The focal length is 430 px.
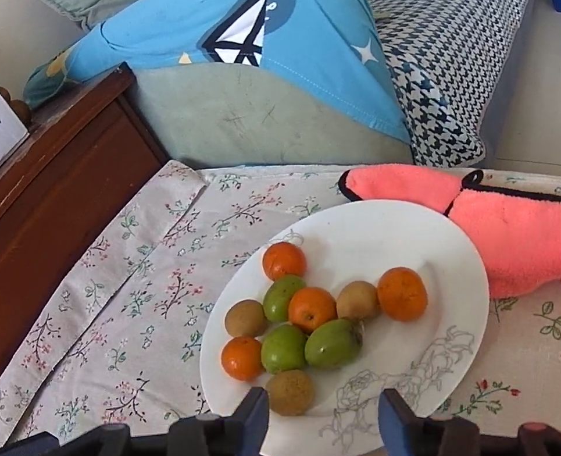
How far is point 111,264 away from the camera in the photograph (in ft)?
1.52

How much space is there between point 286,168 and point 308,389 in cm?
28.1

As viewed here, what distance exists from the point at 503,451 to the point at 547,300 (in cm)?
19.8

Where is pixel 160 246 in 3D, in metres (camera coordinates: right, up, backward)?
(-0.139, -0.018, -0.487)

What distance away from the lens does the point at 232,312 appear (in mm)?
302

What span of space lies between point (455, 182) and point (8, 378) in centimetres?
46.3

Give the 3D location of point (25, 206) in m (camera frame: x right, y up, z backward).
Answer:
(-0.279, 0.033, -0.417)

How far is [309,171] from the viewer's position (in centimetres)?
44.9

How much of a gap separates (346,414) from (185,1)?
0.39 m

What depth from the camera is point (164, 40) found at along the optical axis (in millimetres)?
429

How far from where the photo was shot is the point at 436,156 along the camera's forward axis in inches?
19.78

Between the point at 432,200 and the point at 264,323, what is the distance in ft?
0.50

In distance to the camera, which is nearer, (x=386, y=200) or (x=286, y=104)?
(x=386, y=200)

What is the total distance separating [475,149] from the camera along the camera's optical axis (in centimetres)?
53.8

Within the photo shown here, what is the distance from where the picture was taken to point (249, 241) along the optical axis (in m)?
0.41

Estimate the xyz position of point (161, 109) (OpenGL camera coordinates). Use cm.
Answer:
(-15.2, 15.4, -52.6)

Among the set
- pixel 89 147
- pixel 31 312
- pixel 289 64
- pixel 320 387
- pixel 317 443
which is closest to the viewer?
pixel 317 443

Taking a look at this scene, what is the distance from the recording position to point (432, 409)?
19.6 cm

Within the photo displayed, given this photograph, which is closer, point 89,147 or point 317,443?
point 317,443

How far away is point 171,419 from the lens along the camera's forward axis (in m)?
0.29

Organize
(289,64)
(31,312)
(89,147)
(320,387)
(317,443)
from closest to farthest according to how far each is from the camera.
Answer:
(317,443) < (320,387) < (289,64) < (31,312) < (89,147)

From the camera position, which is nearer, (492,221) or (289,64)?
(492,221)

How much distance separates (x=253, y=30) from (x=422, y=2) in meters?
0.39
